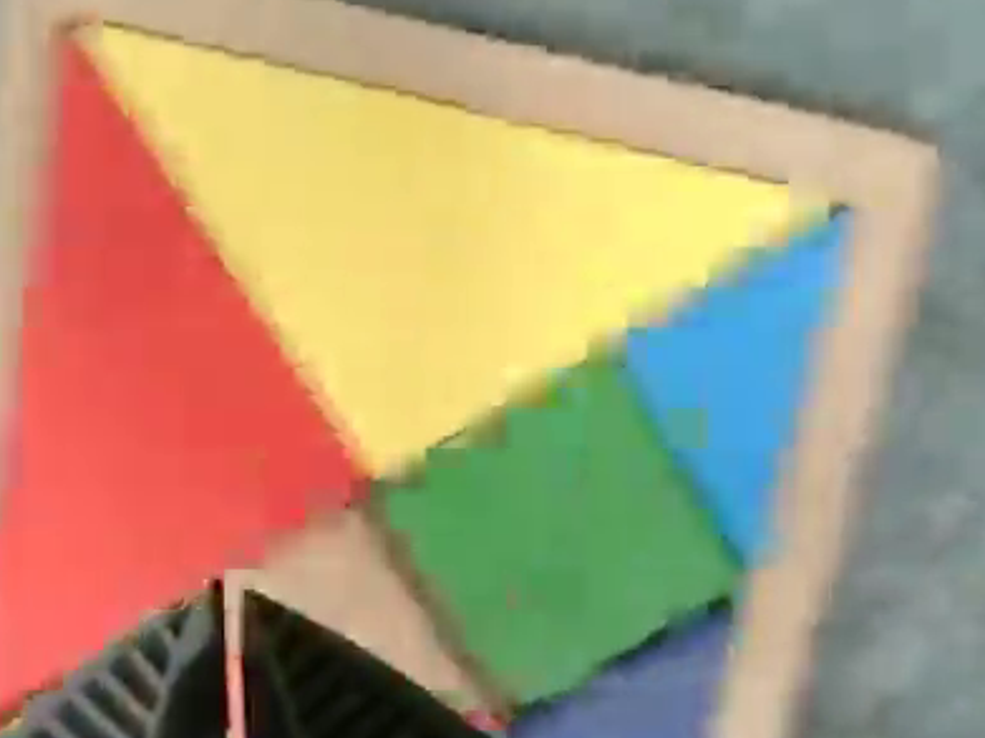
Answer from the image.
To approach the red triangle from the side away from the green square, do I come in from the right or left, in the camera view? left
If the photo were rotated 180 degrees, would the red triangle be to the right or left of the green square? right
